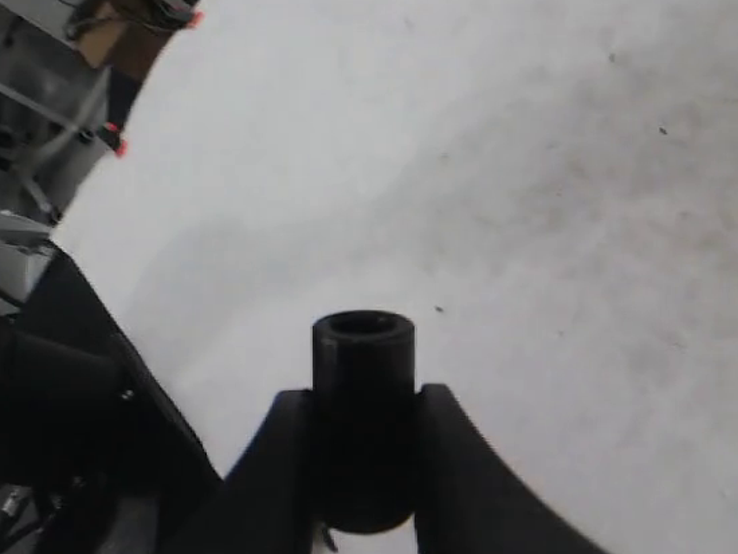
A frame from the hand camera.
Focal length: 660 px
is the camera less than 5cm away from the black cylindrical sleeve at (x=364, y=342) No
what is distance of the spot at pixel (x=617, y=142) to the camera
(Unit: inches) 11.9in
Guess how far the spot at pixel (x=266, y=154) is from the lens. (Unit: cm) 47.3cm
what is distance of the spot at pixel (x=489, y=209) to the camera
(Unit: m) 0.336m
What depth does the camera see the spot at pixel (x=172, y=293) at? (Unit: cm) 49.5cm
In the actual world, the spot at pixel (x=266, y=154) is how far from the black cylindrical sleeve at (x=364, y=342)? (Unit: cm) 38.8cm
